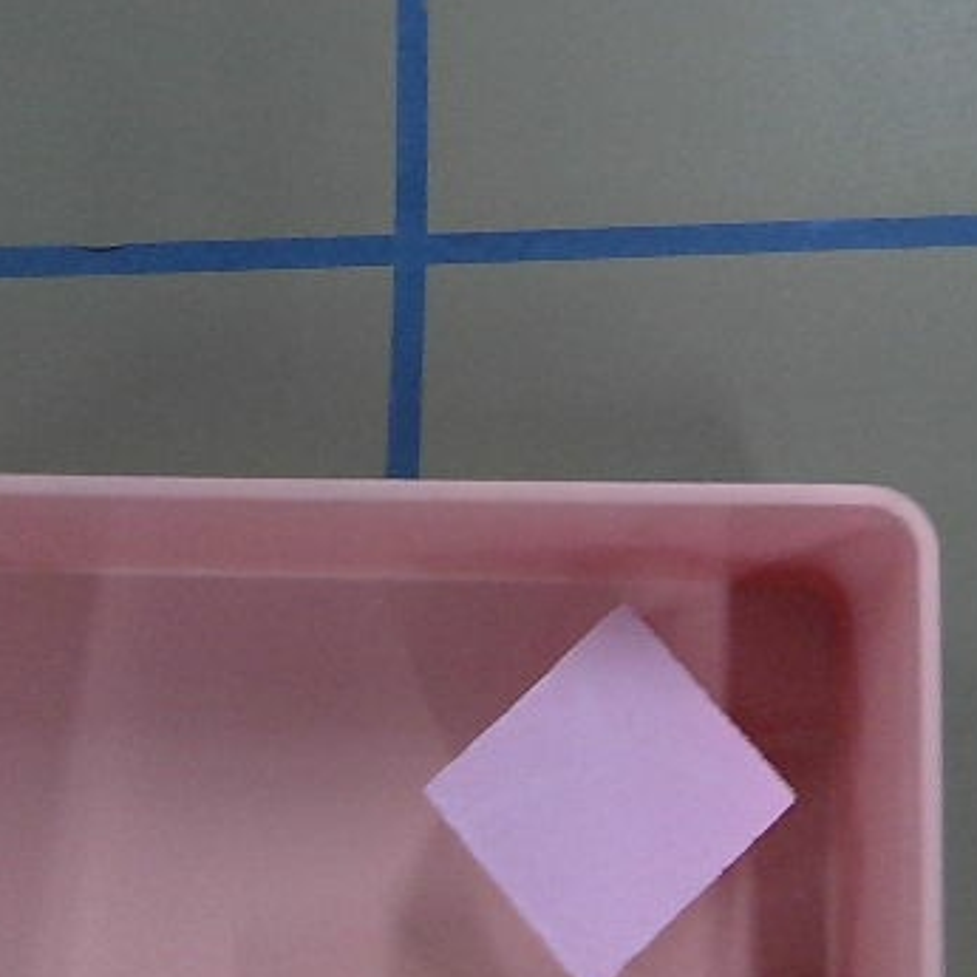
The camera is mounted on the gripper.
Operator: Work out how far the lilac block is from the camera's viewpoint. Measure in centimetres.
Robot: 30.3 centimetres
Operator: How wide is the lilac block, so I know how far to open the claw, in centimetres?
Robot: 6.4 centimetres
